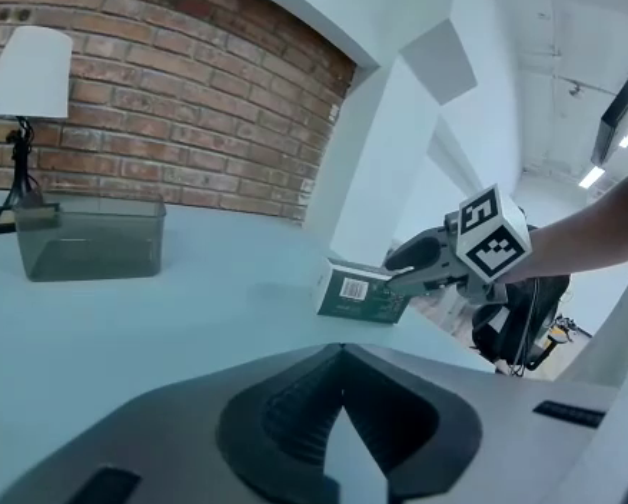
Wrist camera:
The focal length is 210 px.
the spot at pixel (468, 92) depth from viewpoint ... 97 cm
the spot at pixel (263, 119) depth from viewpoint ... 63 cm
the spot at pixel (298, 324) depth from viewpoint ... 32 cm
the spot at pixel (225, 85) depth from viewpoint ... 52 cm
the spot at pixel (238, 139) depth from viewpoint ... 62 cm
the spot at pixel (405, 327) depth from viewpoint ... 38 cm
